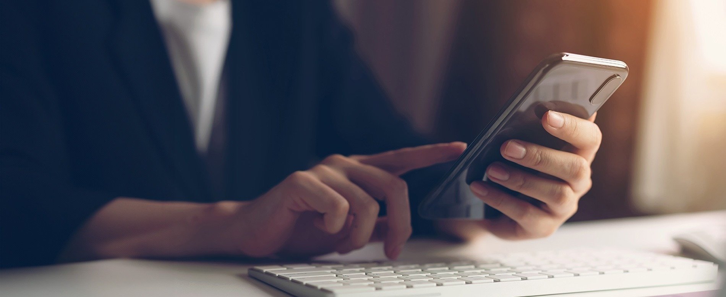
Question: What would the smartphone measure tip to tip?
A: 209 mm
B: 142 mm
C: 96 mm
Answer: B

